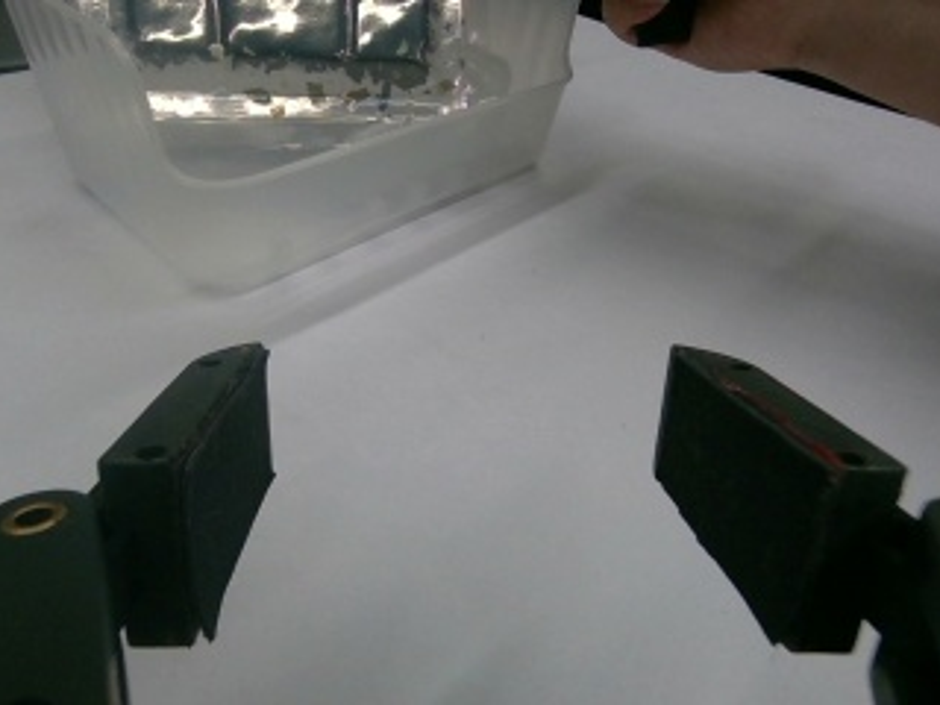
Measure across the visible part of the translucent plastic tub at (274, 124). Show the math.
Physical size ≈ 22.9 cm
Edge pixels: (63, 145), (541, 145)
Size in pixels = 541 - 63 = 478 px
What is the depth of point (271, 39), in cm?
33.9
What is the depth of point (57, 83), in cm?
24.2
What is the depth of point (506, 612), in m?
0.166
